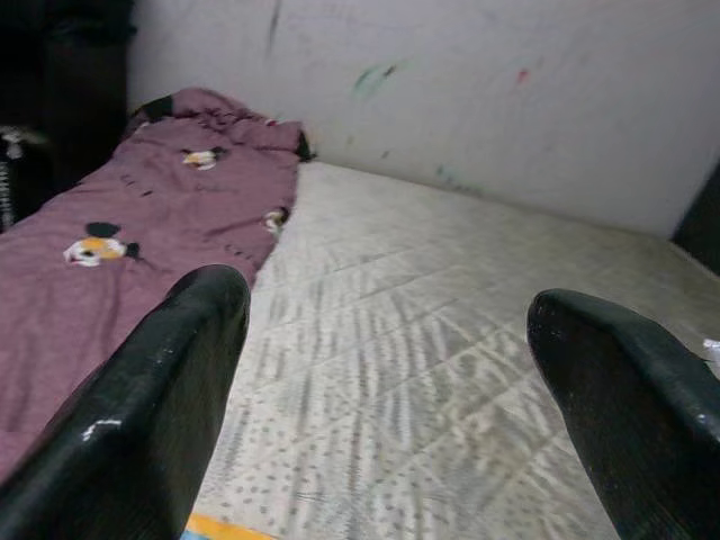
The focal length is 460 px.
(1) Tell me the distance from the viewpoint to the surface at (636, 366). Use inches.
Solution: The surface at (636, 366) sits about 2.6 in away.
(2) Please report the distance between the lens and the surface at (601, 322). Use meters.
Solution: Around 0.078 m.
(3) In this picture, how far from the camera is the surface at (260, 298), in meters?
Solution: Around 0.737 m.
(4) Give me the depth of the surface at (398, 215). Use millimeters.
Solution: Around 1164 mm.
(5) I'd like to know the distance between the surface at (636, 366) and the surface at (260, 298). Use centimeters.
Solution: Approximately 70.2 cm.
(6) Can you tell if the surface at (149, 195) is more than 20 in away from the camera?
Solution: yes
